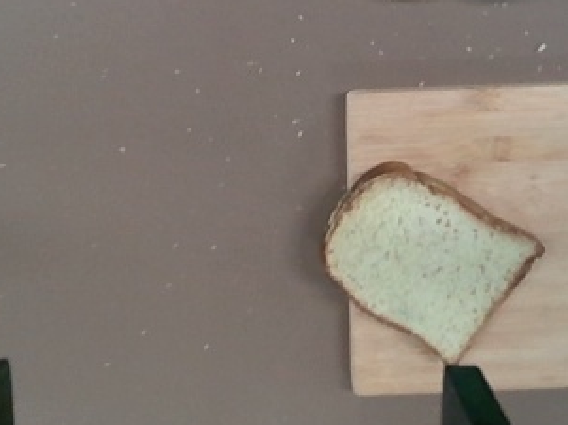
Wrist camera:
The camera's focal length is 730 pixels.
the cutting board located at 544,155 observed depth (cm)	52.8
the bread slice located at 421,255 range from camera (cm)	52.6
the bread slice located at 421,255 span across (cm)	13.9
